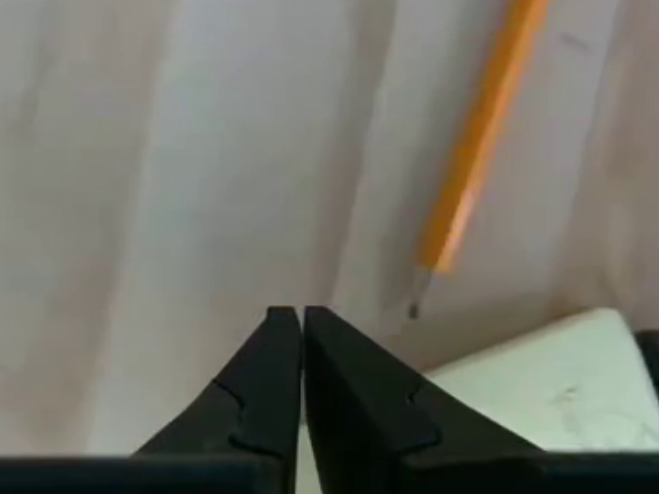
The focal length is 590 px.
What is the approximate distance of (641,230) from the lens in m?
0.128

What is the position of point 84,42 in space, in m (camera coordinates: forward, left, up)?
(0.119, 0.052, 0.044)

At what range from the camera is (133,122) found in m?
0.121

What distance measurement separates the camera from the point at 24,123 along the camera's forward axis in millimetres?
120

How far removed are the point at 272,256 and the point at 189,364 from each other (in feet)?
0.098

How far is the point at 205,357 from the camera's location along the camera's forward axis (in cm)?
12.5

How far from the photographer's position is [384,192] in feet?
0.409

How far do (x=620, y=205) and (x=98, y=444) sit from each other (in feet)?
0.400

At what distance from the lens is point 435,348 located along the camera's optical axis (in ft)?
0.416

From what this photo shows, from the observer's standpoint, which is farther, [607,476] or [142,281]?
[142,281]

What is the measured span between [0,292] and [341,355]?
3.30 inches

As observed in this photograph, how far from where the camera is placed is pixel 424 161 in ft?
0.409

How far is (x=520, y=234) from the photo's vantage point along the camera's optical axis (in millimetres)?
126

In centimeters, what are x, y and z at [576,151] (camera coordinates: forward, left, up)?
(12.6, -5.0, 2.0)

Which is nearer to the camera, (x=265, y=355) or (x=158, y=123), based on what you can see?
(x=265, y=355)

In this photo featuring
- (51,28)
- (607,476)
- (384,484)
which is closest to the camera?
(607,476)

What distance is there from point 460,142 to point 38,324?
99mm
